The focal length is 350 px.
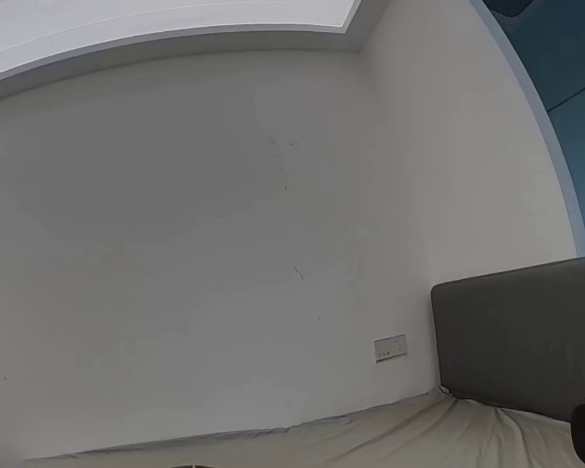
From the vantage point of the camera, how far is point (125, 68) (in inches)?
63.48

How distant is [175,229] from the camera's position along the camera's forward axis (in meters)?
1.453

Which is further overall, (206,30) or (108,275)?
(206,30)

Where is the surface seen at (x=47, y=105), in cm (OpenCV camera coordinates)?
(-116.1, -73.6, 145.4)

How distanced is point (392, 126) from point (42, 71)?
5.932ft

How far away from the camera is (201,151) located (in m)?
1.580

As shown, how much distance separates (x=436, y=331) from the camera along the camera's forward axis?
1.619 meters

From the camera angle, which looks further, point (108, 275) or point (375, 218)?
point (375, 218)

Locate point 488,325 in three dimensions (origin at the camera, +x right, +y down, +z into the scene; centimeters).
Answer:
(80.1, 30.9, 128.6)

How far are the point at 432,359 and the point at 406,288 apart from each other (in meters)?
0.375

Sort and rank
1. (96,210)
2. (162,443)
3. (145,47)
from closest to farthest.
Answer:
1. (162,443)
2. (96,210)
3. (145,47)

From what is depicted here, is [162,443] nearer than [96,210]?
Yes

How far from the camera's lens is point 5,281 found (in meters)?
1.187

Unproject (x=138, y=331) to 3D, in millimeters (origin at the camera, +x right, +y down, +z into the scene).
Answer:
(-620, 387, 1302)

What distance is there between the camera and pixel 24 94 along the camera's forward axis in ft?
4.722

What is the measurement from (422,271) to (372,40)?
1275 mm

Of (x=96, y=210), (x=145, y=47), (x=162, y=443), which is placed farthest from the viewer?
(x=145, y=47)

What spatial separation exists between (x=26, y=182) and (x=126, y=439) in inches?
50.31

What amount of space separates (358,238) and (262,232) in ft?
1.492

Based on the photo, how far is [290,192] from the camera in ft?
5.372

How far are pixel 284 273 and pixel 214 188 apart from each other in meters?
0.482

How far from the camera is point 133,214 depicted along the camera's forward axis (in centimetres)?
142.2

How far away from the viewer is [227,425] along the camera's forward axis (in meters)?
1.302
